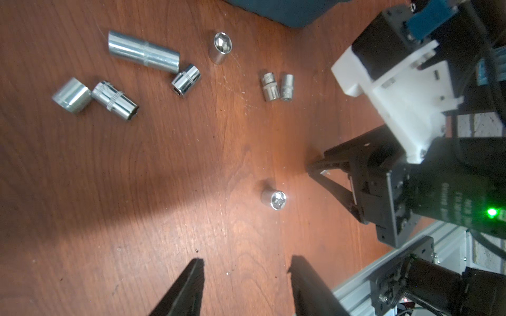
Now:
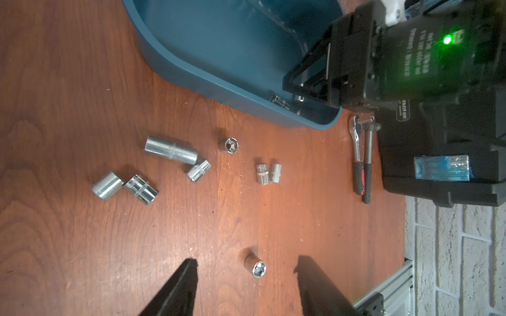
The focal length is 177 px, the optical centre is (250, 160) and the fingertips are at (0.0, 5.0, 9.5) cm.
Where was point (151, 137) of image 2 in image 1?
[114, 32]
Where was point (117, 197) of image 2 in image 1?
[92, 115]
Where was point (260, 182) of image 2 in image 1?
[268, 99]
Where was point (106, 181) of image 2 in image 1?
[68, 89]
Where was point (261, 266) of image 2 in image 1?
[281, 197]
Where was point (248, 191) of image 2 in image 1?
[255, 112]
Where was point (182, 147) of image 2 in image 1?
[158, 48]
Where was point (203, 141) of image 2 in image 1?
[187, 47]
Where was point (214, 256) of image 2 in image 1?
[223, 188]
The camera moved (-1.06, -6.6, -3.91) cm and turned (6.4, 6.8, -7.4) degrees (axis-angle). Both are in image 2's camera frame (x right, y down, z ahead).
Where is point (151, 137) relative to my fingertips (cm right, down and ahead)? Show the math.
Match in image 1: (114, 32)
Lens distortion: small
With the camera's turn undone = (114, 32) rotated by (-6.4, -6.8, 7.4) degrees = (108, 32)
Disparity in y = 32 - 137 = -105 px
Pixels from centre = 32 - 160 = -128 px
Depth = (focal length × move down - pixels from centre × move ahead) / disparity = (177 × (-6.6) - (-128) × (-3.91)) / (-105) = (-1168.2 - 500.48) / (-105) = -1668.68 / (-105) = 15.9 cm
Right of the camera ≈ -8.8 cm
Down from the camera ≈ -1.9 cm
Offset = (right, down, depth) - fingertips = (-8.8, -1.9, 15.9) - (0.0, 5.0, 9.5) = (-8.8, -6.9, 6.4) cm
Between the fingers? no
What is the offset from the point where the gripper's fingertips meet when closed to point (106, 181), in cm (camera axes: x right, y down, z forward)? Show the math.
Match in image 1: (68, 89)
Lens distortion: small
With the camera's turn undone = (68, 89) rotated by (-6.4, -6.8, 7.4) degrees = (41, 77)
Disparity in y = 77 - 181 = -104 px
Pixels from centre = 77 - 160 = -83 px
Depth = (focal length × move down - pixels from centre × move ahead) / disparity = (177 × (-6.6) - (-83) × (-3.91)) / (-104) = (-1168.2 - 324.53) / (-104) = -1492.73 / (-104) = 14.4 cm
Right of the camera = (x - centre x) × depth / focal length = (106 - 250) × 14.4 / 177 = -11.7 cm
Down from the camera = (y - centre y) × depth / focal length = (181 - 160) × 14.4 / 177 = 1.7 cm
Offset = (right, down, depth) - fingertips = (-11.7, 1.7, 14.4) - (0.0, 5.0, 9.5) = (-11.7, -3.3, 4.9) cm
Between the fingers? no
